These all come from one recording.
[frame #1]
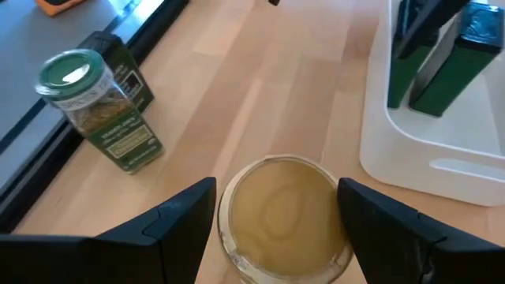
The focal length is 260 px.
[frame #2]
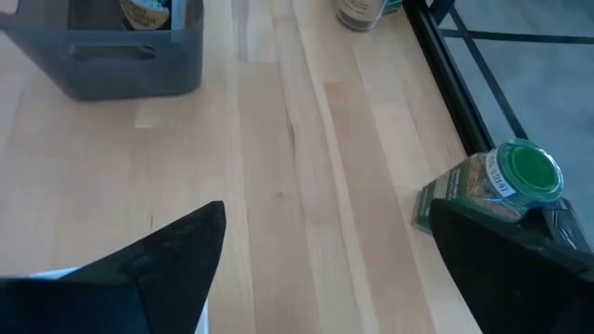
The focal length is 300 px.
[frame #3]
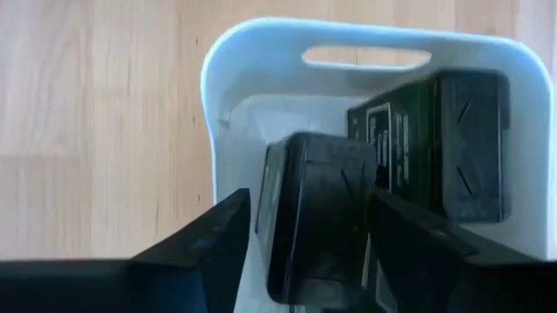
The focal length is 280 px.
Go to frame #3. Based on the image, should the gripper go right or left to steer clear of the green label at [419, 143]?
left

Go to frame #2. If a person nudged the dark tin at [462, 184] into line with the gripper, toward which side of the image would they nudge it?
left

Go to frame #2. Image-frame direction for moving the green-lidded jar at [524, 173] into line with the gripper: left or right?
left

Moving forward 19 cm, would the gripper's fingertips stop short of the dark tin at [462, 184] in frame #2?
no

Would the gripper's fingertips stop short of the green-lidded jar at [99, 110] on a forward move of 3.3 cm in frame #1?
yes

